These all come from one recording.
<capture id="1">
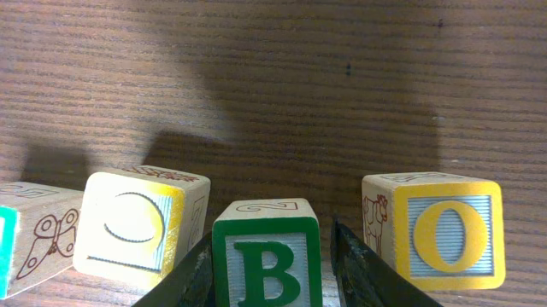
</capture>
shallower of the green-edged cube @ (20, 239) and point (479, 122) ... The green-edged cube @ (20, 239)
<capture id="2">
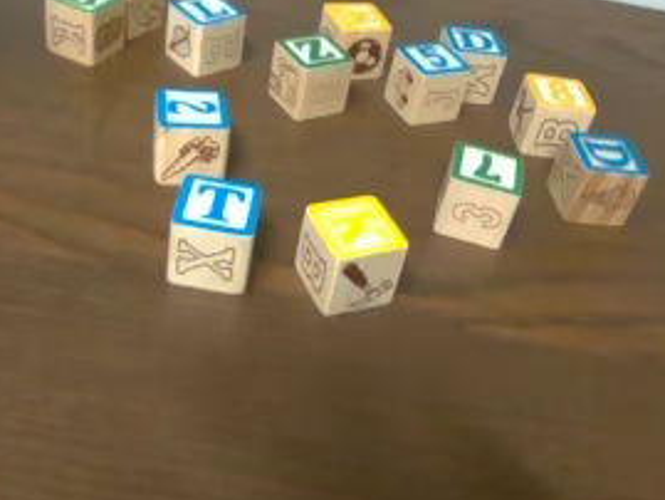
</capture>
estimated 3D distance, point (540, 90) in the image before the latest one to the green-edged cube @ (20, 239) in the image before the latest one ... 18.4 cm
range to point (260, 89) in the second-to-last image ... 10.8 cm
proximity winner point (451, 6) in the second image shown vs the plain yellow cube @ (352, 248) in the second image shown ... The plain yellow cube @ (352, 248) in the second image shown
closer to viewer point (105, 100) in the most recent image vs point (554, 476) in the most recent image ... Point (554, 476) in the most recent image
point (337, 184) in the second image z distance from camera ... 35.8 cm
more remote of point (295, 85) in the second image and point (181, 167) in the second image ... Point (295, 85) in the second image
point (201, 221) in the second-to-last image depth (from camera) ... 10.2 cm
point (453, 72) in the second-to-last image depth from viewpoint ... 10.5 cm
